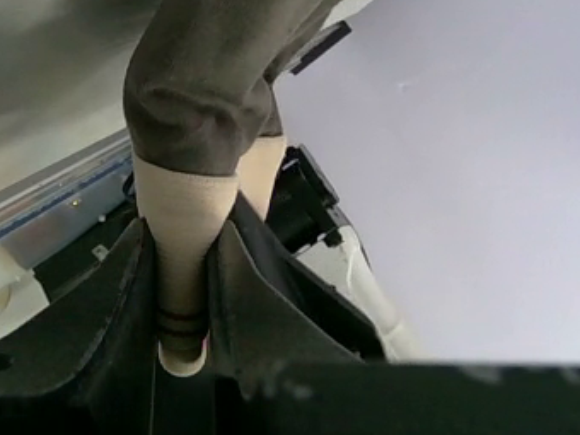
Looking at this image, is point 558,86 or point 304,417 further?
point 558,86

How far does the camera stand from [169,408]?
0.514 ft

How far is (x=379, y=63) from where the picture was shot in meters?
0.833

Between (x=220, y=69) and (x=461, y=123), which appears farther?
(x=461, y=123)

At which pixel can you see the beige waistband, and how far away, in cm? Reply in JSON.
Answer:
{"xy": [181, 248], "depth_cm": 13.1}

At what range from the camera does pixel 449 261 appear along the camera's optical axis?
35.34 inches

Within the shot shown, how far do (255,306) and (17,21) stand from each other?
2.56 inches

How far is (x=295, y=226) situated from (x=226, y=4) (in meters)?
0.430

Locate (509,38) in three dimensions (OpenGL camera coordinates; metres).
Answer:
(0.246, 0.204, -0.774)

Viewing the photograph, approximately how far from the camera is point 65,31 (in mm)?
133

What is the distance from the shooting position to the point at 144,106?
120 mm

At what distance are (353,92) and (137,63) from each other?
75.7 cm

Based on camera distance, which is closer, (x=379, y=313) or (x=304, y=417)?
(x=304, y=417)

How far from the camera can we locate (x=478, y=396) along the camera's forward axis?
3.5 cm

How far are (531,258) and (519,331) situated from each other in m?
0.103

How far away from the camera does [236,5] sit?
0.374ft

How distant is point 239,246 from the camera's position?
123mm

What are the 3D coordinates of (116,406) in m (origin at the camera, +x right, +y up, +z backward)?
(-0.021, -0.022, -0.079)
